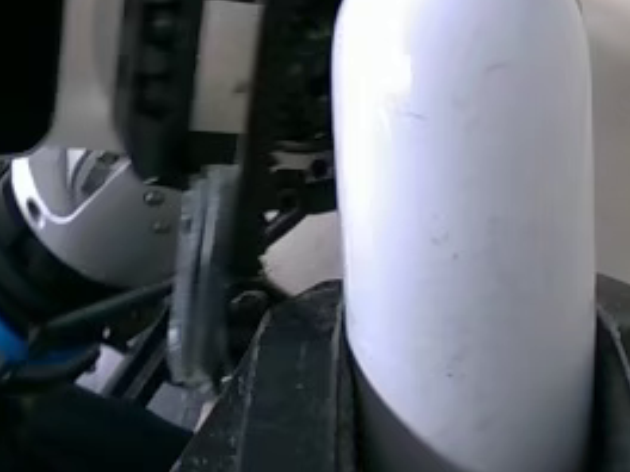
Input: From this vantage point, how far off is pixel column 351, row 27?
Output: About 77 mm
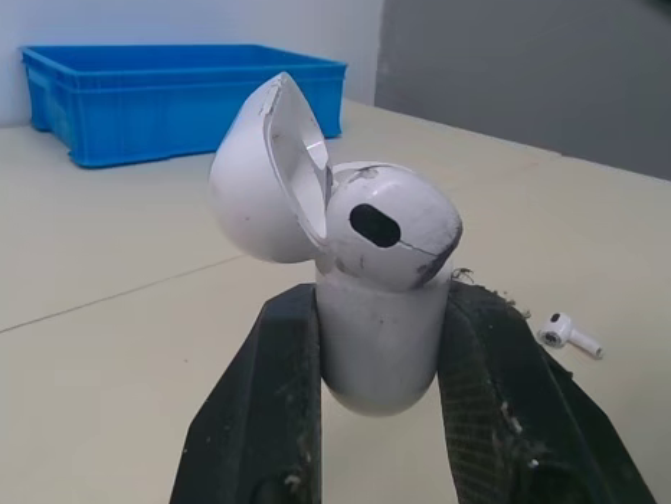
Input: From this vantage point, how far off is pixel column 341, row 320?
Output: About 80 mm
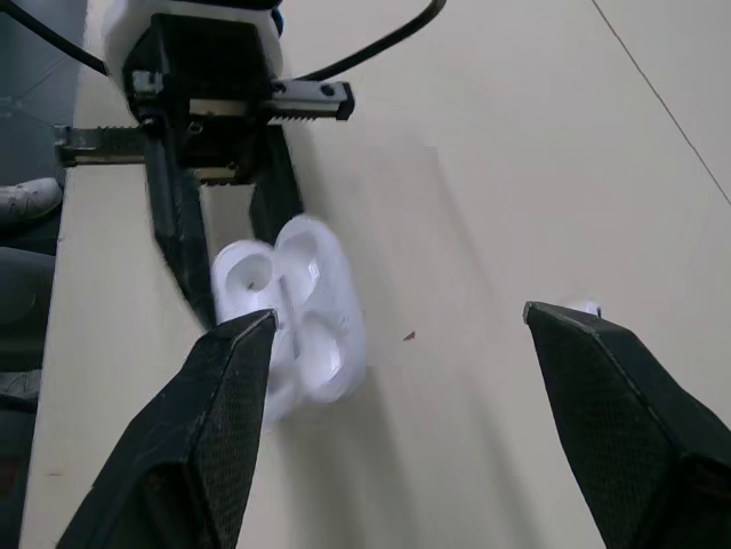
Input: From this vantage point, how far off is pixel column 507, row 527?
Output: About 184 mm
